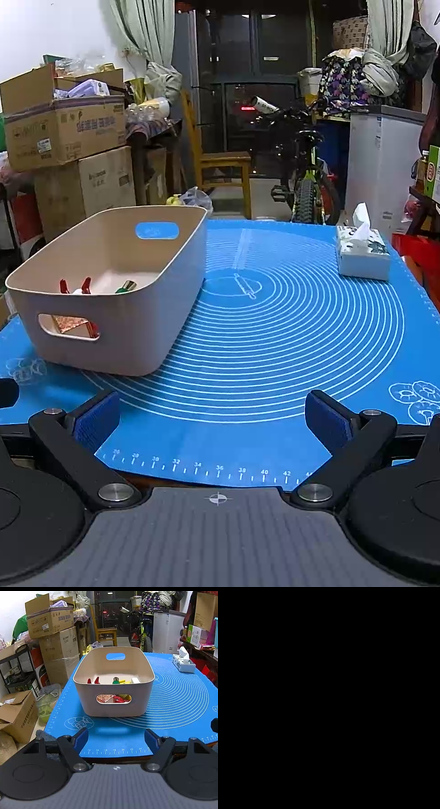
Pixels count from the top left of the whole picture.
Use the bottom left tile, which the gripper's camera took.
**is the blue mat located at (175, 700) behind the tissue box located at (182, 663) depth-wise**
No.

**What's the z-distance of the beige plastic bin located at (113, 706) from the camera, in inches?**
11.9 in.

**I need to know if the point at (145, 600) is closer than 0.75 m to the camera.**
No.

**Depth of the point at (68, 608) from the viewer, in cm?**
93.5 cm.

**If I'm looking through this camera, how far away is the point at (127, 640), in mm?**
2826 mm.

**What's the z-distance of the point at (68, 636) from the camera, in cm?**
104.6 cm.

